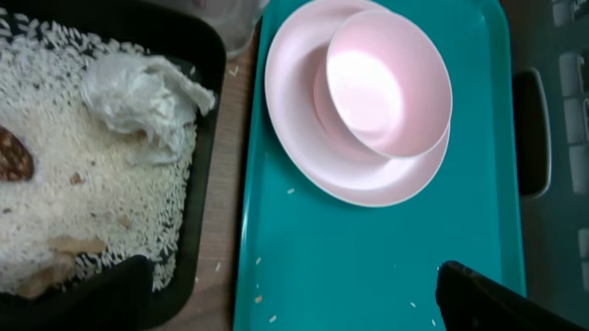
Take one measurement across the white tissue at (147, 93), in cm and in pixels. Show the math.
True span ≈ 5.1 cm
Endpoints: (120, 133), (170, 62)
Apparent span = √((170 − 120)² + (133 − 62)²) = 87 px
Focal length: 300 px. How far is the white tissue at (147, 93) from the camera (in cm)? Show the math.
Distance = focal length × true span / apparent span = 300 × 5.1 / 87 = 17.6 cm
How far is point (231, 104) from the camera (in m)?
0.233
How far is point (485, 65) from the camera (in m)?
0.357
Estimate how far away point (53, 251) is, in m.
0.174
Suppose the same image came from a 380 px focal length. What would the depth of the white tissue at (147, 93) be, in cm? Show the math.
Distance = focal length × true span / apparent span = 380 × 5.1 / 87 = 22.3 cm
